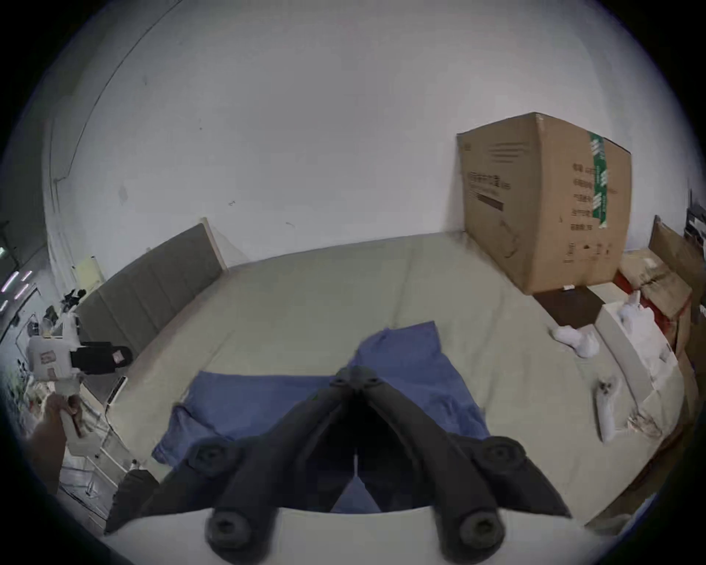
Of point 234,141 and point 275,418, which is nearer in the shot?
point 275,418

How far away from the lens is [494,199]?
23.35 inches

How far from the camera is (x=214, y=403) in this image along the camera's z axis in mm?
363

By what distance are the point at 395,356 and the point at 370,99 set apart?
3.421 feet

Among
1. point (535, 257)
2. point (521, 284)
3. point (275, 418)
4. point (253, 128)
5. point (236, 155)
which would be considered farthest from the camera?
point (236, 155)

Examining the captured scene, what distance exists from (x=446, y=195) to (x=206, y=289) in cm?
140.6

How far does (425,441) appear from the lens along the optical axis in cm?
5.1

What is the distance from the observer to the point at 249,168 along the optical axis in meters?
0.94

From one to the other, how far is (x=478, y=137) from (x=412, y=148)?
1.093 ft

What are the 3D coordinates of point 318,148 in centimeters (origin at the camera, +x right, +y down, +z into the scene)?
(-16.4, -65.3, 86.9)

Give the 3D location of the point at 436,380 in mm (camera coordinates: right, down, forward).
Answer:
(154, 181, 339)

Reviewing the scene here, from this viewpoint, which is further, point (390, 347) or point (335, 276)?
point (335, 276)

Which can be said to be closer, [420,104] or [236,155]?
[420,104]

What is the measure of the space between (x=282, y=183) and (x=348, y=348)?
0.92 metres

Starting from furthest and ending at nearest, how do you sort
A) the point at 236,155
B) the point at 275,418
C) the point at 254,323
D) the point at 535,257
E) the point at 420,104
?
1. the point at 236,155
2. the point at 420,104
3. the point at 254,323
4. the point at 535,257
5. the point at 275,418

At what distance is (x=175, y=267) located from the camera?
857 mm

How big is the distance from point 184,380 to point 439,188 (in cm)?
127.0

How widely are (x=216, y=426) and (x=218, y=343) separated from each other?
0.31m

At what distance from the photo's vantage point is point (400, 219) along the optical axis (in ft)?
3.31

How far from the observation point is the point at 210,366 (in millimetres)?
475

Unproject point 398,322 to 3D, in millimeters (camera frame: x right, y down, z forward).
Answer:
(113, 99, 502)

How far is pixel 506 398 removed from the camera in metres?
0.26

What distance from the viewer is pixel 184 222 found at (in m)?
1.14
